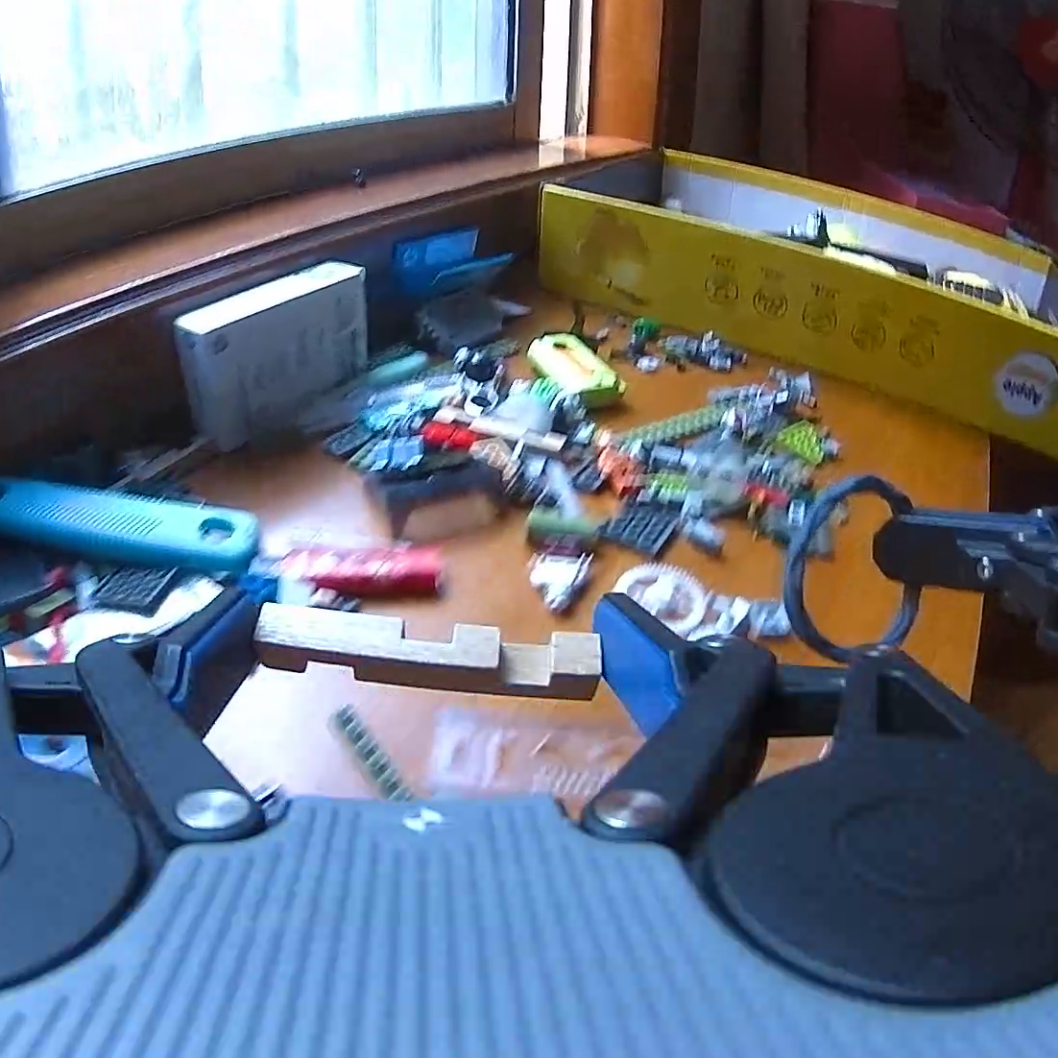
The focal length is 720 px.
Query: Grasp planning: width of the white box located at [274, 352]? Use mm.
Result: 76 mm
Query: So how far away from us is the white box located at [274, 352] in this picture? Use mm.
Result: 400 mm
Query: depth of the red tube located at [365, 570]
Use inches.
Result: 11.9 in
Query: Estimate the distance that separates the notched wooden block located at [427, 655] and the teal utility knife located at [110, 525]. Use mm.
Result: 220 mm
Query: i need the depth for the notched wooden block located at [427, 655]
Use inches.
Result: 5.4 in
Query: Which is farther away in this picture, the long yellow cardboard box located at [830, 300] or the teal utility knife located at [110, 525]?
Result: The long yellow cardboard box
